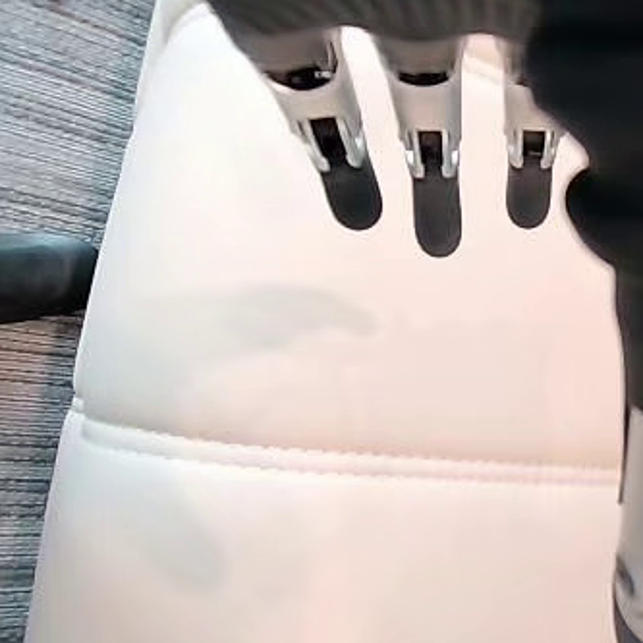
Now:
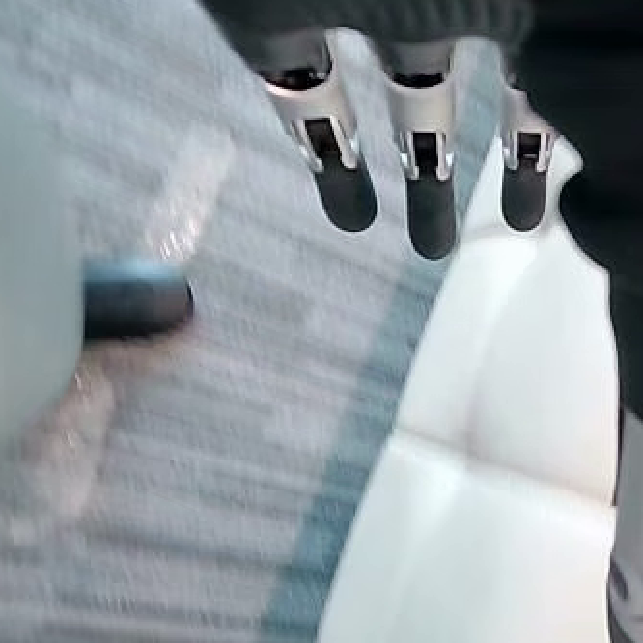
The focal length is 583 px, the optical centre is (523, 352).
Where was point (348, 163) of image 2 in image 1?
on the gripper
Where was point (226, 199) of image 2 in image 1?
out of view
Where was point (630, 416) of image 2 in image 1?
on the gripper
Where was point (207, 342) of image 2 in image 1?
out of view
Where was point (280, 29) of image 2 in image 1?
on the gripper
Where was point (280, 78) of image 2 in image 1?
on the gripper
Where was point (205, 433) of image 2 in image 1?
out of view
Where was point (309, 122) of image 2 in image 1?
on the gripper
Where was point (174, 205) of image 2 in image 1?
out of view
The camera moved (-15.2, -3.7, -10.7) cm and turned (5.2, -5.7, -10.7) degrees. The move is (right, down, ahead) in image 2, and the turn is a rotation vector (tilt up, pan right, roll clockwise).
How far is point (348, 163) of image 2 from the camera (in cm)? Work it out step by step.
Match in image 1: it moves with the camera, so can't triangulate
Estimated depth ~ 15.6 cm
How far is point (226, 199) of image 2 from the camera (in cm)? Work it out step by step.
Match in image 1: out of view, so can't triangulate
Estimated depth ~ 57.0 cm
